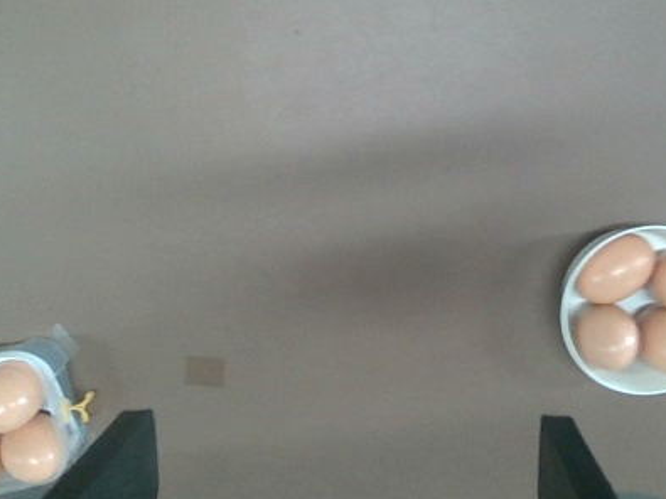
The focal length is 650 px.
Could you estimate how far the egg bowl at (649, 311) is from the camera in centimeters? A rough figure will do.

45 centimetres

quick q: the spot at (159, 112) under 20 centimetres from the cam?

no

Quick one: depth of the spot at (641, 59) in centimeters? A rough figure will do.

43 centimetres

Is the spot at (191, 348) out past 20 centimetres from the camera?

yes

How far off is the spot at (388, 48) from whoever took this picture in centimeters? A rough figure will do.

44 centimetres

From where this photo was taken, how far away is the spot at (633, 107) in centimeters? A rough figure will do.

43 centimetres

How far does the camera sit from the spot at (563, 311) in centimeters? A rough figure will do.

44 centimetres

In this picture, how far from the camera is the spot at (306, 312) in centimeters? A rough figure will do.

50 centimetres

